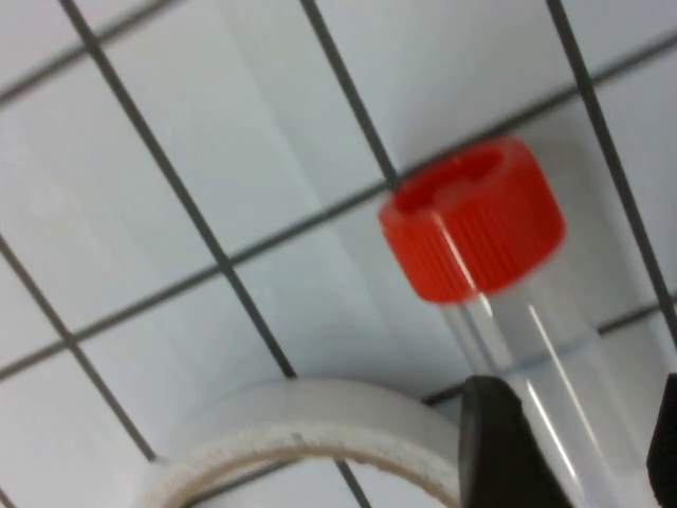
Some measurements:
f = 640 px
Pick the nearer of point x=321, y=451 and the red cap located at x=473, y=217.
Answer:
the red cap located at x=473, y=217
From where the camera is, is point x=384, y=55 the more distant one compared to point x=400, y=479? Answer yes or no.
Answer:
no
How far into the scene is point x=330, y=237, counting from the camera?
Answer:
13.6 cm
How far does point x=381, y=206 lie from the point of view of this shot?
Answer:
13.4 cm
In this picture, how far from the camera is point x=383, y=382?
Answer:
14.7 cm
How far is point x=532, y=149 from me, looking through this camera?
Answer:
13.0 cm
